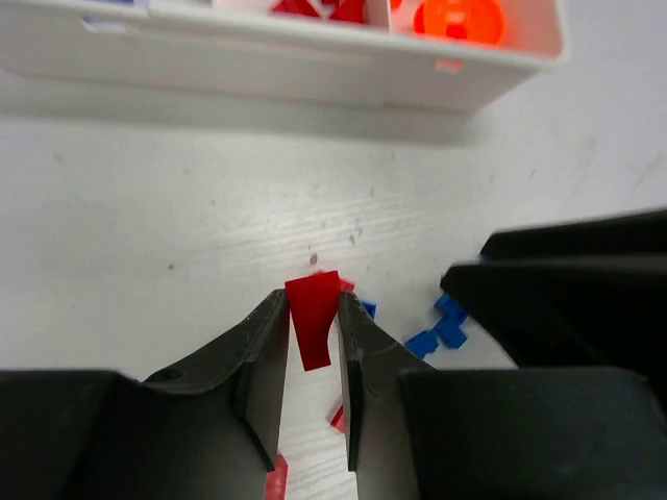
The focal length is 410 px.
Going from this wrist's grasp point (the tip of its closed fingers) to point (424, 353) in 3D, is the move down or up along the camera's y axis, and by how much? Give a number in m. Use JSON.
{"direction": "down", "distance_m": 0.036}

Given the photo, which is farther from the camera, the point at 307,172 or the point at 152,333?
the point at 307,172

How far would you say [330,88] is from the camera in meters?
0.22

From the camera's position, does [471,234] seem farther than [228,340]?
Yes

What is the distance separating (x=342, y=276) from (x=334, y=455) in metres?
0.09

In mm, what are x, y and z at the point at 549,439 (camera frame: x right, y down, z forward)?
(16, 14, 31)

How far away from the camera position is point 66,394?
0.106 feet

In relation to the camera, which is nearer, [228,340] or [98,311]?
[228,340]

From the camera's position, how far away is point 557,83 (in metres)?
0.29

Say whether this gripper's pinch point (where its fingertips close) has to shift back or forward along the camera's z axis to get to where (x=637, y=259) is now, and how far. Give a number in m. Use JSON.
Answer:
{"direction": "back", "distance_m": 0.040}

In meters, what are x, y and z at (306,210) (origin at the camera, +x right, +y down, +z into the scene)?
(-0.016, -0.024, 0.219)

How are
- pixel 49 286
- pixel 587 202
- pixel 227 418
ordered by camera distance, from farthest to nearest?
pixel 587 202
pixel 49 286
pixel 227 418

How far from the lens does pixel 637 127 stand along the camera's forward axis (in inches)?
12.02

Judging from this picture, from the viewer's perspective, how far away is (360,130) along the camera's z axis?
237mm

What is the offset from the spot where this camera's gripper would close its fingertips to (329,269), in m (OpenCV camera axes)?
(0.003, -0.009, 0.067)

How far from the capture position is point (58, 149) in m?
0.19

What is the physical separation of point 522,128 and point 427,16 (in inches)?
3.94

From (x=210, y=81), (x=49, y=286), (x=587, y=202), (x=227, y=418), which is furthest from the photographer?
(x=587, y=202)

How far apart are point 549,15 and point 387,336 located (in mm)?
212

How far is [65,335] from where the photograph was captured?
6.96 inches

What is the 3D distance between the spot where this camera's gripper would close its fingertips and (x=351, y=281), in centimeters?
7.0

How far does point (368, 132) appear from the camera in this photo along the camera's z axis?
0.781 ft

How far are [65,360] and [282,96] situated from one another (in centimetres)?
16.6

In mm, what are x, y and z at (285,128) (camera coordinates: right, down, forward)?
(-28, -70, 224)

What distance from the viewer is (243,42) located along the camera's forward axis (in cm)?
17.2

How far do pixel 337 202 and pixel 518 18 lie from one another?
149 millimetres
